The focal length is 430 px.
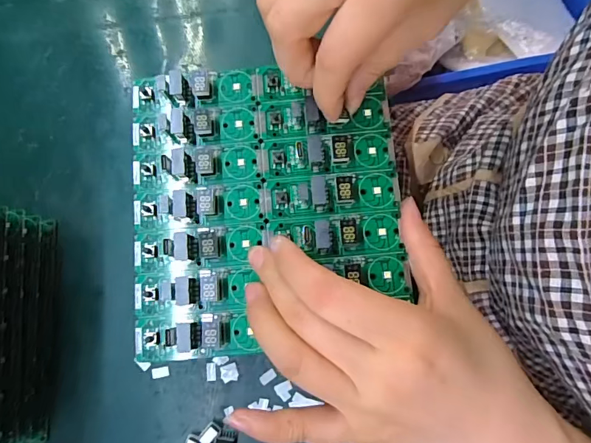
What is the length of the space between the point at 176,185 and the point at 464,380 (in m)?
0.163

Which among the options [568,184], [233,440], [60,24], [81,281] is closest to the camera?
[568,184]

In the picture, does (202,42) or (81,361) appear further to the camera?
(202,42)

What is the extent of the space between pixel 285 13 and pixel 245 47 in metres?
0.167

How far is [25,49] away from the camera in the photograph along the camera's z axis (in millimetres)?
337

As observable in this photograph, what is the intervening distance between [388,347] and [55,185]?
269 mm

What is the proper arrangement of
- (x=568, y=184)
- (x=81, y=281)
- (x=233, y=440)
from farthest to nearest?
1. (x=81, y=281)
2. (x=233, y=440)
3. (x=568, y=184)

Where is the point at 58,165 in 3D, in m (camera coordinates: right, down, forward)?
(-0.175, -0.041, 0.319)

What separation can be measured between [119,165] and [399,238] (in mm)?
216

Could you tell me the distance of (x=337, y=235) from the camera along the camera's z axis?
219 millimetres

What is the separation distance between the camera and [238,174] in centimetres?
22.7

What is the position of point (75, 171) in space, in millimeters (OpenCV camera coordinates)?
(-162, -37, 318)

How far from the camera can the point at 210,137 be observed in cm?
23.0

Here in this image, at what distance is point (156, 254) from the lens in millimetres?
221

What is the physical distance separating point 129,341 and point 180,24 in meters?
0.240

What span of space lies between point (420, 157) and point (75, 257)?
0.300m

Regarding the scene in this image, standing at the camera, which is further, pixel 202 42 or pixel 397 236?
pixel 202 42

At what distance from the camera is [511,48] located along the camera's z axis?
0.905m

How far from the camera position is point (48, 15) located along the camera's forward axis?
341 millimetres

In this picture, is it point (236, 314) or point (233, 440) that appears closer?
point (236, 314)

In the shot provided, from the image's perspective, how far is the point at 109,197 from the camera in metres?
0.316

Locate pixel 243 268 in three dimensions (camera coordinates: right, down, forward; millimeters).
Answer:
(-26, 24, 218)

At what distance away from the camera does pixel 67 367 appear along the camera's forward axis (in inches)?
11.78
